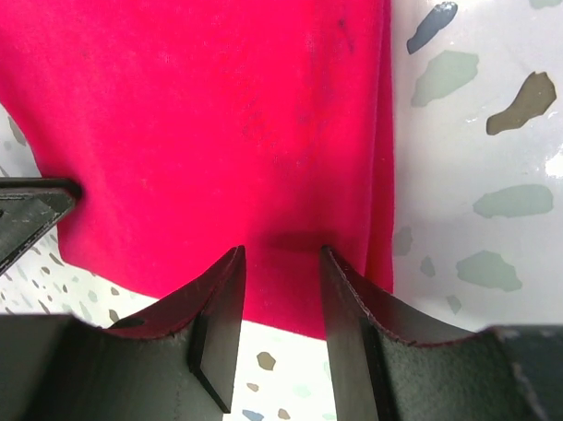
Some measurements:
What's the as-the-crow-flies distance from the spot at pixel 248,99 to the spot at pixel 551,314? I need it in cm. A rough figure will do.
13 cm.
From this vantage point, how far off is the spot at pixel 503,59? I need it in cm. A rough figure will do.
10 cm.
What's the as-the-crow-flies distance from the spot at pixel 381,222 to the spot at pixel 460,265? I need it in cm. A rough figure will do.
3 cm.
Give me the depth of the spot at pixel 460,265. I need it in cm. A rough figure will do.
13 cm.
